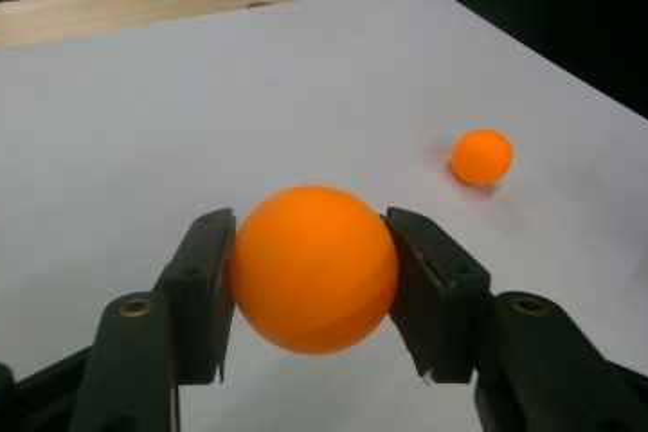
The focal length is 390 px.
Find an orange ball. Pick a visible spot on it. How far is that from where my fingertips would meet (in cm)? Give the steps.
Where the fingertips would meet: at (305, 242), depth ~ 11.4 cm
Orange ball: at (312, 260), depth ~ 6.8 cm
Forward = object depth - fingertip depth = 6.8 - 11.4 = -4.6 cm
Right of the fingertips ~ -0.3 cm
Down from the fingertips ~ 0.0 cm
Total distance = sqrt(forward**2 + right**2 + down**2) = sqrt((-4.6)**2 + (-0.3)**2 + 0.0**2) = 4.6 cm
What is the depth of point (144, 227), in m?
0.213
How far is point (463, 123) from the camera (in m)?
0.340
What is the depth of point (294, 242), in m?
0.069
